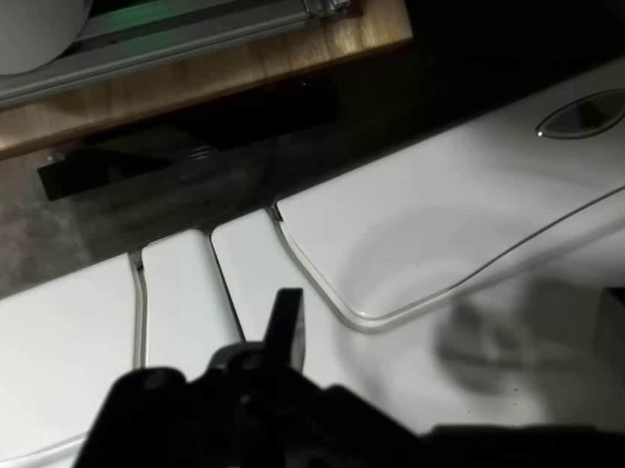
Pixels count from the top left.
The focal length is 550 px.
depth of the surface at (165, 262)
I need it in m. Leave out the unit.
0.392
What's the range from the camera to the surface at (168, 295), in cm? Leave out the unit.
39.3
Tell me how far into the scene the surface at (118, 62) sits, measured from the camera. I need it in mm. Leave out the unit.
375
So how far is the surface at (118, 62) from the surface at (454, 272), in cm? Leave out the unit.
27.5
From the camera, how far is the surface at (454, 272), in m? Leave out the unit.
0.399
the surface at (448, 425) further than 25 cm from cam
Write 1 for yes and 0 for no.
1
